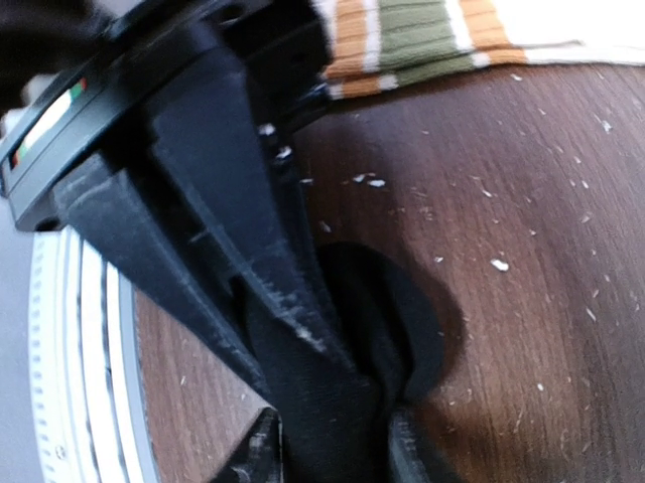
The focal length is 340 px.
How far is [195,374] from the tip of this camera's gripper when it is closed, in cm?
6.4

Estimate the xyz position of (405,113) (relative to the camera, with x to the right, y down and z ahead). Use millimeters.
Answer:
(30, -48, 123)

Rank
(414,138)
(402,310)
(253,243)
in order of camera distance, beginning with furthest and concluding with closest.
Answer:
1. (414,138)
2. (402,310)
3. (253,243)

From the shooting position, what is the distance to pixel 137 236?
0.064 metres

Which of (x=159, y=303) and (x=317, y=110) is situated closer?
(x=159, y=303)

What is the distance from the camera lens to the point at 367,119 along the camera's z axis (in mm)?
128

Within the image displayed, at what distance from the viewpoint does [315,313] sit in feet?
0.239

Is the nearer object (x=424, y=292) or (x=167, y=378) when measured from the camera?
(x=424, y=292)

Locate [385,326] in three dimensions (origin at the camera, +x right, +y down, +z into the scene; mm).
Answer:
(16, 23, 89)

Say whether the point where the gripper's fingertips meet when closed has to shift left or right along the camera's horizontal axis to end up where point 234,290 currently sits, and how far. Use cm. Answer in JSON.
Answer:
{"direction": "left", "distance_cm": 2.2}

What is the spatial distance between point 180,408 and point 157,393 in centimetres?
1.5

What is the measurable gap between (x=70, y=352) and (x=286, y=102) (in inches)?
7.48

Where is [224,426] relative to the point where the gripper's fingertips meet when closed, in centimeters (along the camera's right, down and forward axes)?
(-4.1, 1.7, 2.2)

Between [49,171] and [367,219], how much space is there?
0.096 meters

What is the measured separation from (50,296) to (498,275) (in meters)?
0.259

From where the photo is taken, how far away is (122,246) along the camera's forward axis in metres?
0.064

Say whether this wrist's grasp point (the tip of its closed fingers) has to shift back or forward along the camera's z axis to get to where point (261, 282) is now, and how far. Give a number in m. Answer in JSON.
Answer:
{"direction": "back", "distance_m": 0.023}

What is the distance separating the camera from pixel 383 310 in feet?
0.300

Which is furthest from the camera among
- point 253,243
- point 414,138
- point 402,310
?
point 414,138

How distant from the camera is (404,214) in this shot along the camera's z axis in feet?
0.367

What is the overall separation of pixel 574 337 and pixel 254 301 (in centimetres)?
9.1

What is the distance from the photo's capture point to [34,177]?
0.199 ft

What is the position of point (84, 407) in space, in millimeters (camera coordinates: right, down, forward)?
(-138, 95, 144)

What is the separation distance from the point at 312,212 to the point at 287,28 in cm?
6.5

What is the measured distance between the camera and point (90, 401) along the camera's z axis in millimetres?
144

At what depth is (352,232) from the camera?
0.383 feet

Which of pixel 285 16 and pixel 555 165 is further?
pixel 555 165
